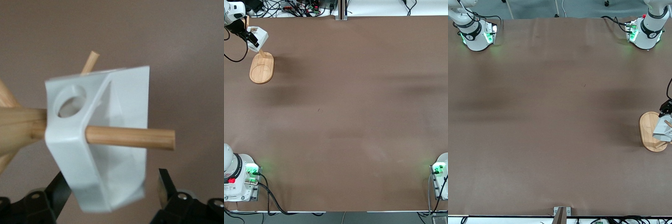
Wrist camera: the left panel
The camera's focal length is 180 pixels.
What planar move lines the claw up with the rack at (2,125), no forward motion? -> Left: 4.2 centimetres, then up: 6.5 centimetres.
